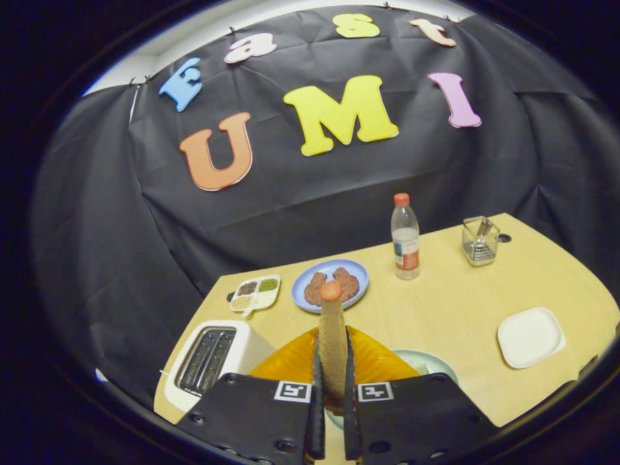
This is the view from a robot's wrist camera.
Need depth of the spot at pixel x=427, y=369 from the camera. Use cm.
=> Approximately 21.9 centimeters.
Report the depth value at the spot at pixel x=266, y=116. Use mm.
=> Approximately 643 millimeters.
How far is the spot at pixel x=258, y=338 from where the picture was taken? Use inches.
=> Approximately 10.2 inches.
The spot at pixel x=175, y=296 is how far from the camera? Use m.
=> Approximately 0.795 meters.
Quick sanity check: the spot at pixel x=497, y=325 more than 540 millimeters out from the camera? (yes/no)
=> No.
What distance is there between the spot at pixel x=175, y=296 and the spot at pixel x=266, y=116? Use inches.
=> Approximately 38.3 inches.
